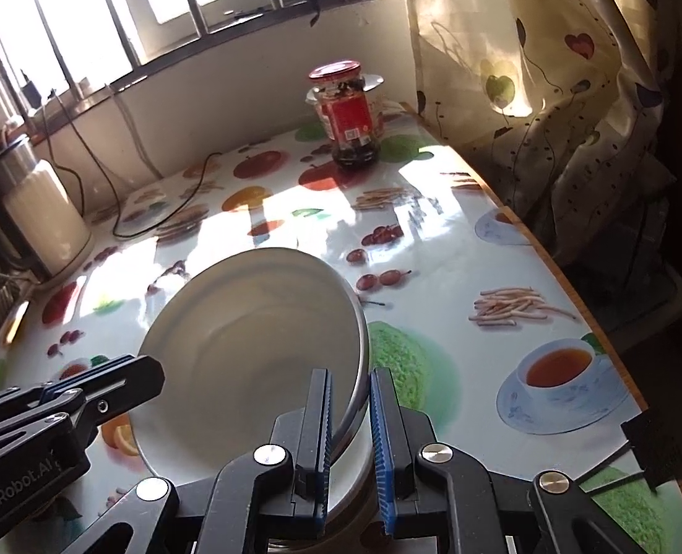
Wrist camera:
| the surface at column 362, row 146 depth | 46.4 centimeters. |
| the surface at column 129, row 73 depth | 54.6 centimeters. |
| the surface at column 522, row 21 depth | 42.7 centimeters. |
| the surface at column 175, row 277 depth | 41.3 centimeters. |
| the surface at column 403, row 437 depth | 8.4 centimeters. |
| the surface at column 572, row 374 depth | 21.7 centimeters. |
